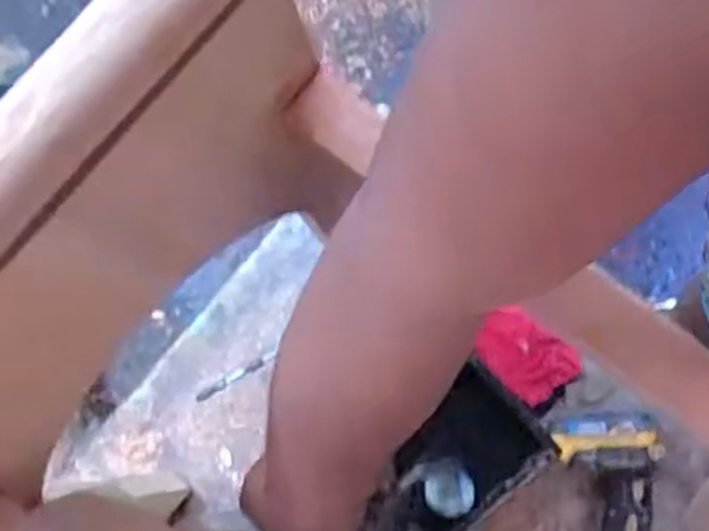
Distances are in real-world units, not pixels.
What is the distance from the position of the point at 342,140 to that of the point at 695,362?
0.225 m

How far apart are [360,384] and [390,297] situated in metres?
0.056

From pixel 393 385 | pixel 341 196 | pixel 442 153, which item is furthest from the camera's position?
pixel 341 196

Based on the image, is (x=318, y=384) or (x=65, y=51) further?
(x=318, y=384)

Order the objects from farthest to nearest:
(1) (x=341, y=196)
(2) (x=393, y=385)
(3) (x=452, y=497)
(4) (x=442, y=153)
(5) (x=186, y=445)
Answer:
(5) (x=186, y=445) → (3) (x=452, y=497) → (1) (x=341, y=196) → (2) (x=393, y=385) → (4) (x=442, y=153)

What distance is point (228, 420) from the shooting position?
2.926ft

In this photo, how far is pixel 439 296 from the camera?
14.16 inches

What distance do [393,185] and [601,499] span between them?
59.0 centimetres

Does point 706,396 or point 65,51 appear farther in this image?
point 706,396

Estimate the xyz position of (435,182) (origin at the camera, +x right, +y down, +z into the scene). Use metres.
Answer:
(0.033, -0.033, 0.338)

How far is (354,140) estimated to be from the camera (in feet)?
1.535

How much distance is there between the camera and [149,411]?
2.961 ft

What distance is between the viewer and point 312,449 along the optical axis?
0.443 meters

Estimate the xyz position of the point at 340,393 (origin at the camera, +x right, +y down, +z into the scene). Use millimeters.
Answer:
(-5, 61, 410)

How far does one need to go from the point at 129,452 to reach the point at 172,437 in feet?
0.140

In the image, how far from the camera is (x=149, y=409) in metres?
0.902

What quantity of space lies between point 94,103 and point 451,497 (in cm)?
52.0

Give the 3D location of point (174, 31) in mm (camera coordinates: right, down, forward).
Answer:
(-66, -89, 339)

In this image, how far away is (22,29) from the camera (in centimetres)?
163.2

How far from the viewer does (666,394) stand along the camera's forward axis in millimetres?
438

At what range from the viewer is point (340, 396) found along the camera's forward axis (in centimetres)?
41.2

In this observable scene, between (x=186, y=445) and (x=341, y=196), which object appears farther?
(x=186, y=445)

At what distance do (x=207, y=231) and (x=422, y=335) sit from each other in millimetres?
165
